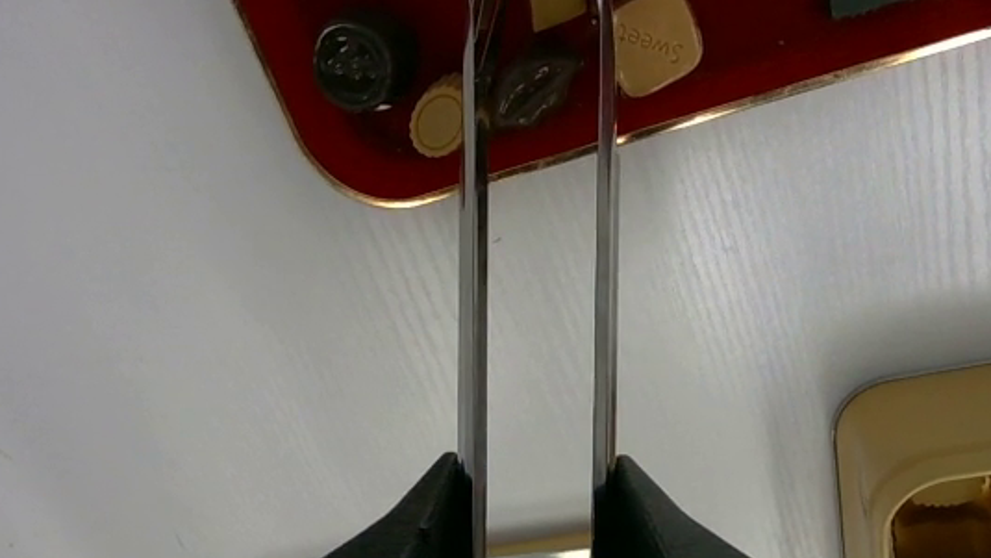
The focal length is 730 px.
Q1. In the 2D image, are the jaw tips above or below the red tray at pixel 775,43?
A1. Below.

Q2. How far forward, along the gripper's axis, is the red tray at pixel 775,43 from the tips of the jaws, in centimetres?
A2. 11.9 centimetres.

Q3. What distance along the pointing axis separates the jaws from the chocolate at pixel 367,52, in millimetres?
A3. 117 millimetres.

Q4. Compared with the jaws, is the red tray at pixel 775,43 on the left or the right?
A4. Right.

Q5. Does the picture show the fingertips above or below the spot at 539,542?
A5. Above.

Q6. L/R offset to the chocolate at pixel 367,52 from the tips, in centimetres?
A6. Left: 4.7 centimetres.

